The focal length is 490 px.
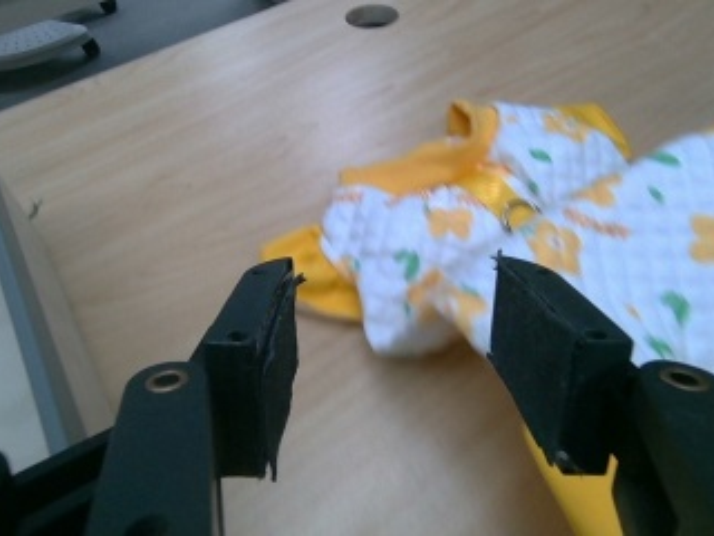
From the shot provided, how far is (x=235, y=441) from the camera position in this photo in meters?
0.075

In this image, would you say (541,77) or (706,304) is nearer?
(706,304)

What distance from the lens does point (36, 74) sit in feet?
4.947

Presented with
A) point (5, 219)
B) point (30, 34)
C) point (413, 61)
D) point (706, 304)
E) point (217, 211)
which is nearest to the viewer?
point (5, 219)

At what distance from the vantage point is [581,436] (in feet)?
0.245

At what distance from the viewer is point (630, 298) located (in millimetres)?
201

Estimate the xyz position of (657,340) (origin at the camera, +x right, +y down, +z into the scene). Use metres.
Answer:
(0.119, 0.029, 0.193)

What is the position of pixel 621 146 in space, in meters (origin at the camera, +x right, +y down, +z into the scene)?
(0.163, -0.075, 0.300)

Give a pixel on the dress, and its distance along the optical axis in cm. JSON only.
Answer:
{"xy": [585, 235], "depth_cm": 21.2}

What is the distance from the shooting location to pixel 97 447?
64mm

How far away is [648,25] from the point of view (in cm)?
40.6

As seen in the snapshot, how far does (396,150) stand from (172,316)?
0.175m

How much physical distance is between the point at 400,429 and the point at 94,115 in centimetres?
33.4

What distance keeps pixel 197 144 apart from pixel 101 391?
0.188 m

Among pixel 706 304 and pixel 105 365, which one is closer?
pixel 706 304

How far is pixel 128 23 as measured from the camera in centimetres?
169.1

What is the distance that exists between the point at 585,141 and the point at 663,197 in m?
0.077

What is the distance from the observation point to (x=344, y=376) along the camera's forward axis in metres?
0.222
